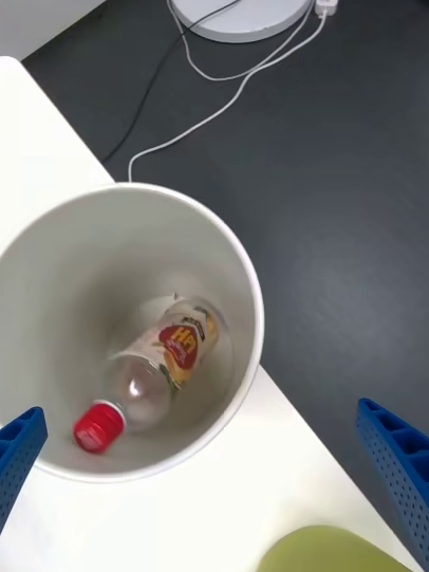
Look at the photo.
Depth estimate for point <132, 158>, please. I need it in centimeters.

148.2 centimeters

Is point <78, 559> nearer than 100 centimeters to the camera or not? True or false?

true

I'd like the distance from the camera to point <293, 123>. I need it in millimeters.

1476 millimeters

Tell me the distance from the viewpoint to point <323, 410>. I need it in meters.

1.183 meters

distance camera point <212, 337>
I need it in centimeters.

44.6 centimeters

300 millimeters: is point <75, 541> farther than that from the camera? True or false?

true

